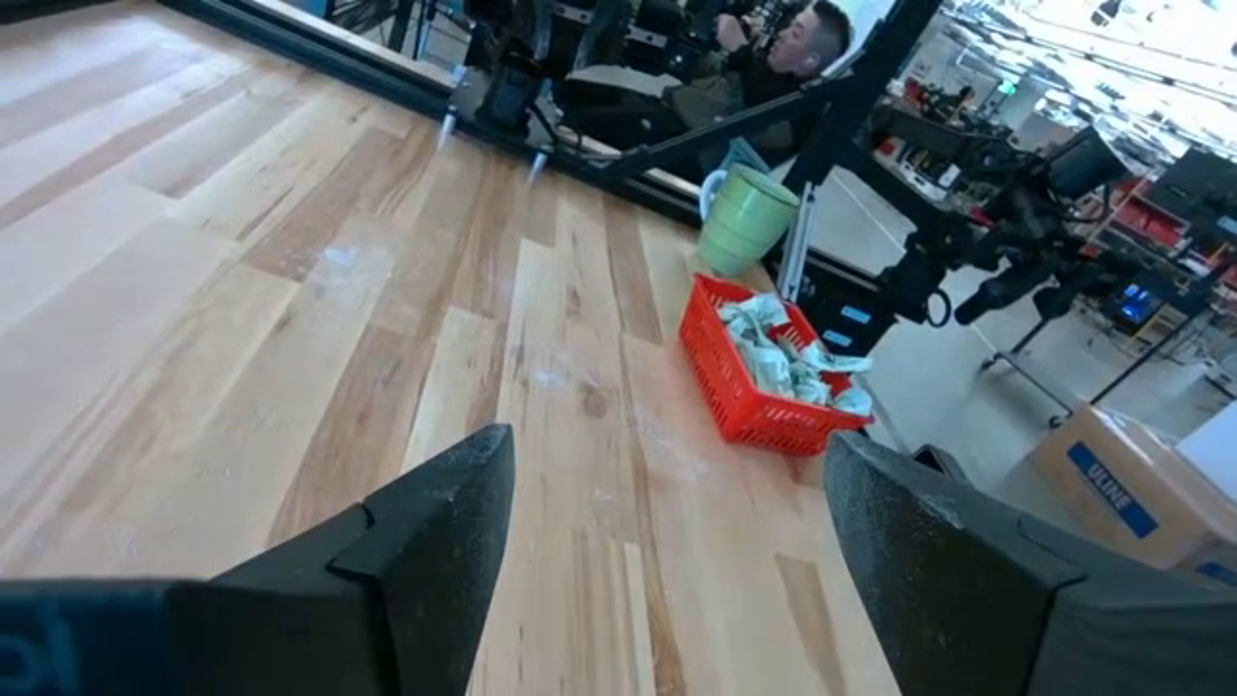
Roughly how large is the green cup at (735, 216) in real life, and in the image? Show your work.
Real size ≈ 11.4 cm
Edge pixels: (702, 257), (768, 177)
Size in the image = sqrt((768 - 702)^2 + (257 - 177)^2) = 104 px
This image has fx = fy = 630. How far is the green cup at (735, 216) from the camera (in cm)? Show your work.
Depth = focal length * real size / size in the image = 630 * 11.4 / 104 = 69.1 cm
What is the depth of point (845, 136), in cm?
75.4
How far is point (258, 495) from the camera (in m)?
0.267
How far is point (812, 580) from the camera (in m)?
0.381
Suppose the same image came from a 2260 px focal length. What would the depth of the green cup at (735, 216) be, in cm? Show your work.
Depth = focal length * real size / size in the image = 2260 * 11.4 / 104 = 247.7 cm
